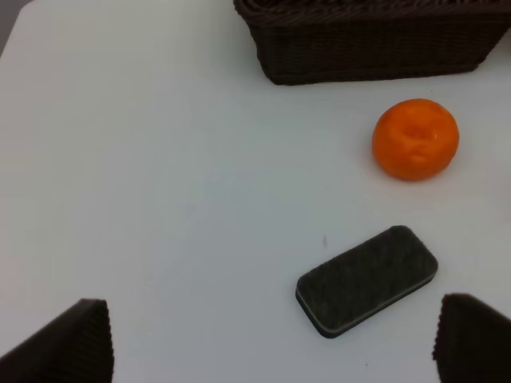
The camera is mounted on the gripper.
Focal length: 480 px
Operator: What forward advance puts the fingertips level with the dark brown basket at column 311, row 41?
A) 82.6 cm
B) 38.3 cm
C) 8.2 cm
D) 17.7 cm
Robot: B
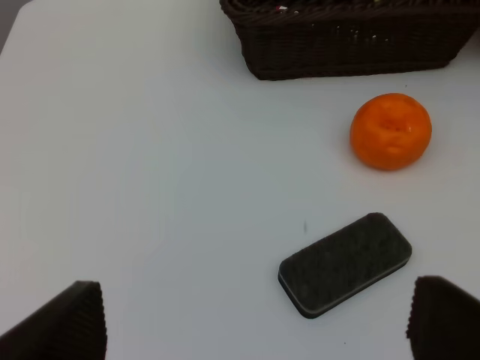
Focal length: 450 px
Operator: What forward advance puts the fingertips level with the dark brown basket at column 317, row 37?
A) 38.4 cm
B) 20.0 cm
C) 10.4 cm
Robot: A
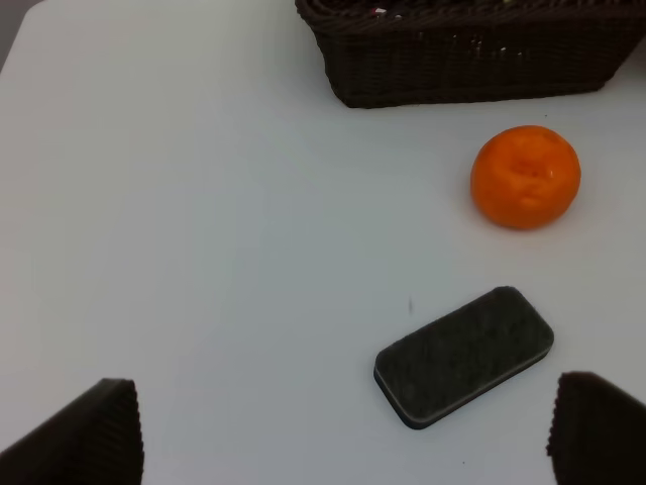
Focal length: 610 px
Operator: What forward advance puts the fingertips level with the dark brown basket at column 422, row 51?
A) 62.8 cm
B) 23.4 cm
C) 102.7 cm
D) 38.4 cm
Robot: D
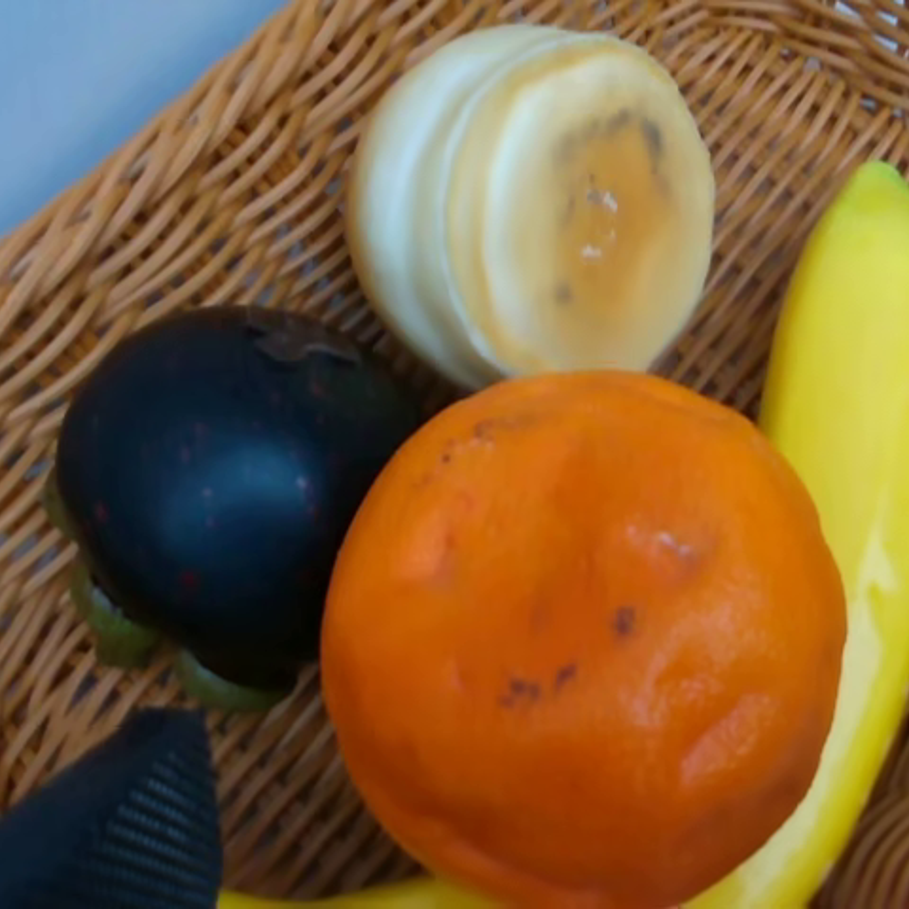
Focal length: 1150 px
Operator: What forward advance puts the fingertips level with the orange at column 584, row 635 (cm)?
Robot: 1.2 cm
